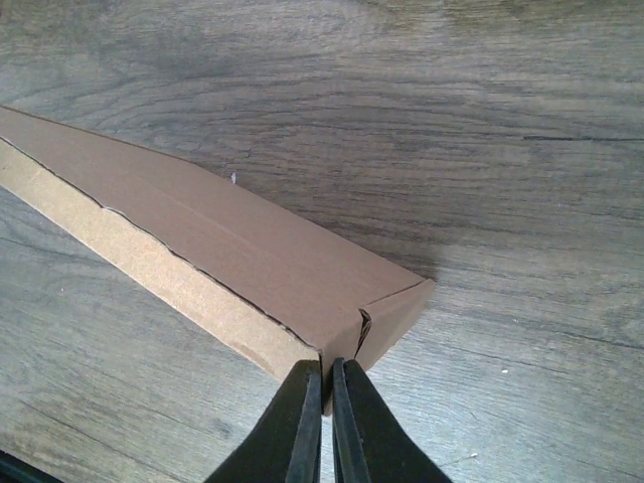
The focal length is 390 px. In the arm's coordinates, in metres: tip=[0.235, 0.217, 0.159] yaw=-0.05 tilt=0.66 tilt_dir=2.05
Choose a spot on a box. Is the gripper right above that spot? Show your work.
Box: pixel (287, 292)
Where the gripper would land: (326, 383)
Gap right in the image ≈ -0.019 m
Gap up in the image ≈ 0.022 m
Image right, in the arm's axes = (cos(yaw), sin(yaw)) = (cos(-0.05), sin(-0.05)) = (0.999, -0.050)
Image up, in the arm's axes = (-sin(yaw), cos(yaw)) = (0.050, 0.999)
Move = gap right * image right + gap up * image up = -0.019 * (0.999, -0.050) + 0.022 * (0.050, 0.999) = (-0.018, 0.023) m
Goal = tip + move = (0.235, 0.217) + (-0.018, 0.023) = (0.217, 0.240) m
Length of the move = sqrt((-0.018)^2 + 0.023^2) = 0.029 m
Lined up (within 0.02 m)? 0.029 >= 0.02, so no
